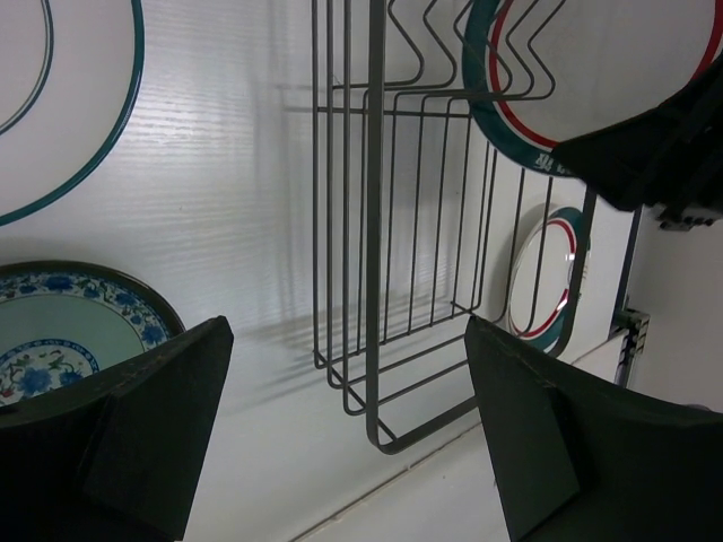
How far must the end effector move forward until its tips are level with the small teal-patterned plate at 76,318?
About 5.7 cm
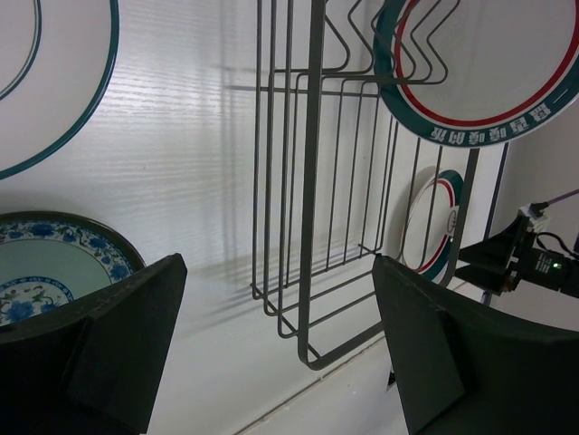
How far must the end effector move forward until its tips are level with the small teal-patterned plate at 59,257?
About 5.0 cm
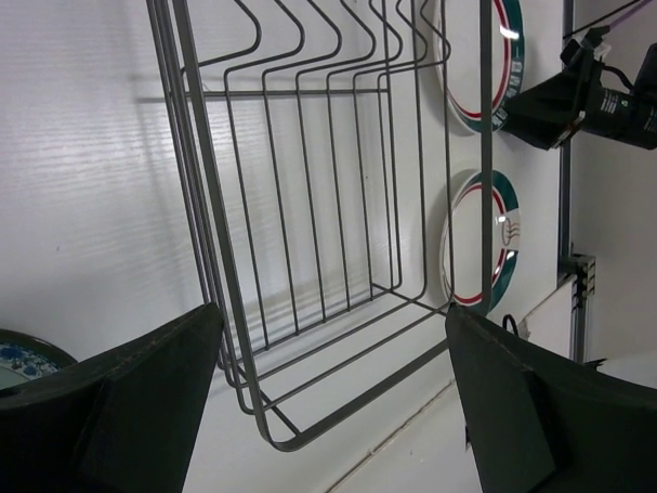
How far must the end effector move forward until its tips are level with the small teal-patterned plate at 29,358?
About 3.1 cm
